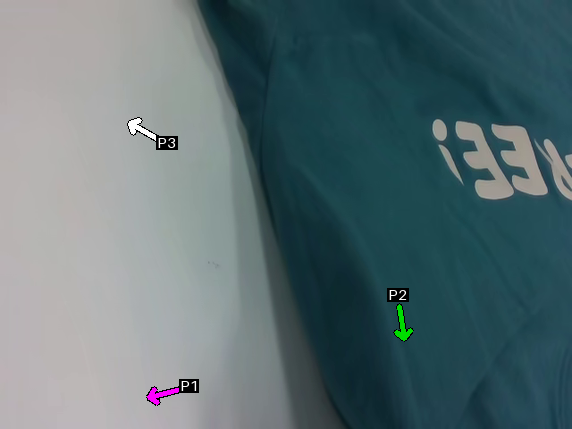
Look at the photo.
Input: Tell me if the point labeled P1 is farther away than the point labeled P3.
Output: No.
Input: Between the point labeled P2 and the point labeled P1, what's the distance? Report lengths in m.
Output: 0.110
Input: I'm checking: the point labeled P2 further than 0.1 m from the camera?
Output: Yes.
